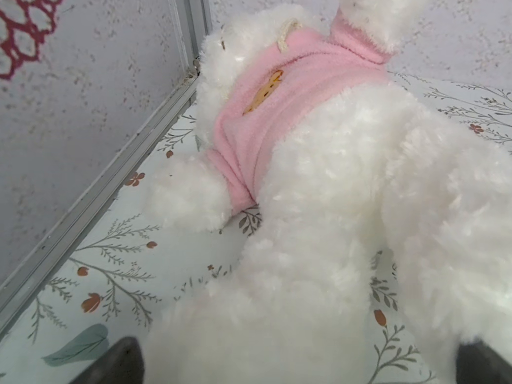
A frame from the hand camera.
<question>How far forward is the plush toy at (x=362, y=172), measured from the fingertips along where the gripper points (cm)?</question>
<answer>7.8 cm</answer>
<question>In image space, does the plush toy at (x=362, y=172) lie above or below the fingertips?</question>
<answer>Above</answer>
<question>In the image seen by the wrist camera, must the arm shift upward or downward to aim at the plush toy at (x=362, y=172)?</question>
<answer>Up</answer>
